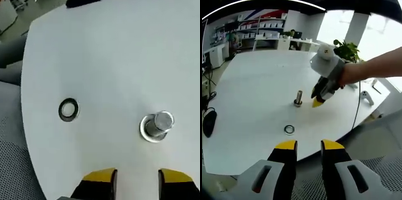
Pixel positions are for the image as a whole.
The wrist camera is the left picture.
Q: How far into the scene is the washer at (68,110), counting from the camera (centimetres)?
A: 19.9 centimetres
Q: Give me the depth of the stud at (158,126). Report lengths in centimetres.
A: 10.1 centimetres
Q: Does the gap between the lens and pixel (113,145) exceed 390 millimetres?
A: no
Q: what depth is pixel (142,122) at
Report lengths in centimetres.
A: 16.6 centimetres
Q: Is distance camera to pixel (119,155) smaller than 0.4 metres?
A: yes
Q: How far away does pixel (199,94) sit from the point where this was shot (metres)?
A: 0.161 metres
